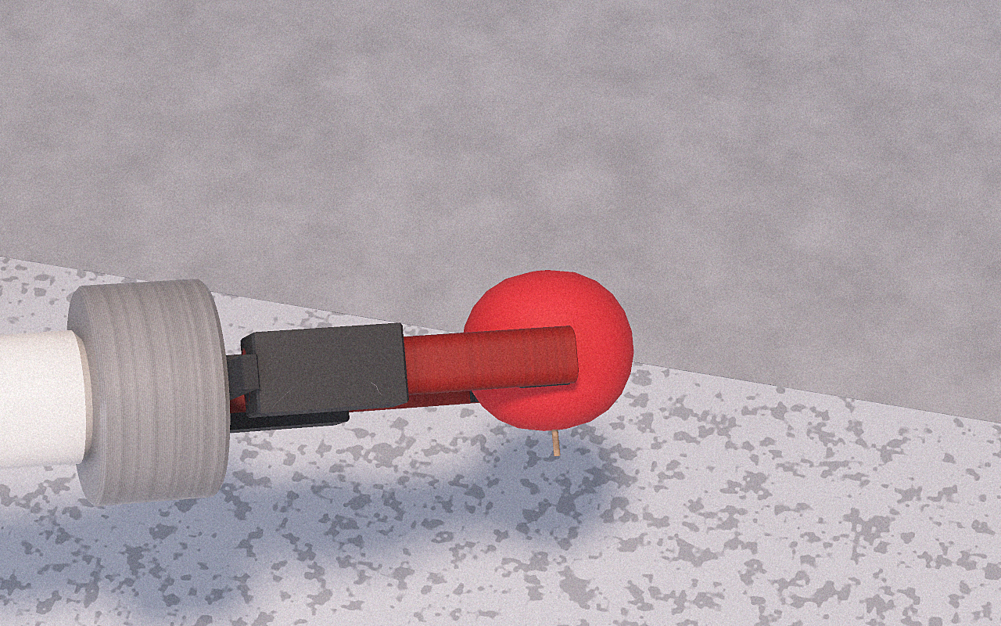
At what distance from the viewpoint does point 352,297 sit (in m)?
2.360

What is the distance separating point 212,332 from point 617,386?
0.530 ft

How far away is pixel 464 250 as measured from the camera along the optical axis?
2394 millimetres

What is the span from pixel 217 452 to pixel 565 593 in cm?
33.8

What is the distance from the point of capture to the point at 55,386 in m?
1.069

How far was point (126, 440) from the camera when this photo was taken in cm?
106.2

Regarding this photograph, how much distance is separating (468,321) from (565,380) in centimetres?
5.7

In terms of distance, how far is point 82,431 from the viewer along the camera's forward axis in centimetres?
107.4

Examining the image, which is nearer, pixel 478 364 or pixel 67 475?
pixel 478 364

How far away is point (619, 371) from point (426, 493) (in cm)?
30.4

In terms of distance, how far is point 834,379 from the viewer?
2299 millimetres

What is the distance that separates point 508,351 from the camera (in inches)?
43.09

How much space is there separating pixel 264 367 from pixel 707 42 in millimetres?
1542

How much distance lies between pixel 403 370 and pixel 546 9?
1.542m

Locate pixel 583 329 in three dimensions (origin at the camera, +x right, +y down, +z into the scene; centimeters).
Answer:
(3.1, 0.6, 111.8)

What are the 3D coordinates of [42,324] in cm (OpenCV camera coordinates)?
(-23.0, 0.6, 149.0)

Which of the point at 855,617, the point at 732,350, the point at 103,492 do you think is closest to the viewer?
the point at 103,492

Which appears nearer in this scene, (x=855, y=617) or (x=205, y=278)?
(x=855, y=617)

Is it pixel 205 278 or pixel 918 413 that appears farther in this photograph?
pixel 205 278

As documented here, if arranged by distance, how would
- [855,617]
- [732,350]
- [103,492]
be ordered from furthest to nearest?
1. [732,350]
2. [855,617]
3. [103,492]

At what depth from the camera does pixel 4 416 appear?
1.063 m

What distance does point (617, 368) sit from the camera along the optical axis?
1.128m

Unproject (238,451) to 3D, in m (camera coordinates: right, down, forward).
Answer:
(-0.126, 0.067, 1.434)
